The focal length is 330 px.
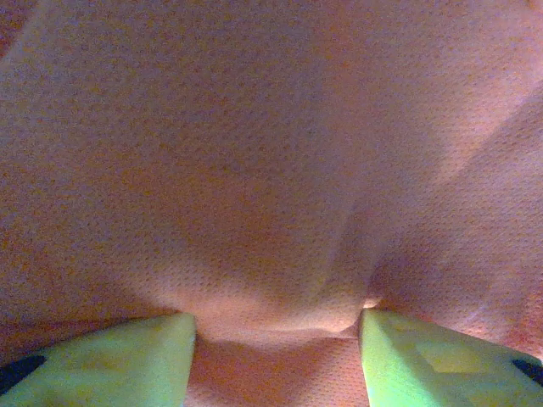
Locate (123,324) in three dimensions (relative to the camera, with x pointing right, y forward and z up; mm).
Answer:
(-35, 78, -29)

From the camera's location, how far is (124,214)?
7.3 cm

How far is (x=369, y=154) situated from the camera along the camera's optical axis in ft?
0.256

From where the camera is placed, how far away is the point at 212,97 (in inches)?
2.61

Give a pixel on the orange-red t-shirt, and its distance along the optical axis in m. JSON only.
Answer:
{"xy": [271, 169], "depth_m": 0.074}

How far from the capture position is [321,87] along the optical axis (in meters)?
0.070

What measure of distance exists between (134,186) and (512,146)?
0.092 meters

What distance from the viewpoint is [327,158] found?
7.5 cm

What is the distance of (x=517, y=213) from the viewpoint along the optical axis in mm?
88

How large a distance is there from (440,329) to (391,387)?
1.7 cm

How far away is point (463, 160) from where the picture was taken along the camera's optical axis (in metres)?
0.083

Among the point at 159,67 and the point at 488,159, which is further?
the point at 488,159

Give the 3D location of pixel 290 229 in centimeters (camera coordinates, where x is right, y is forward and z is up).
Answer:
(0.5, 7.8, -0.6)

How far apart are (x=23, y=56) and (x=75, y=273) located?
1.80 inches

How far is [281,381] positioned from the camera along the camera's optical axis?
0.098m

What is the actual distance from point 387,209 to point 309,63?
40 mm
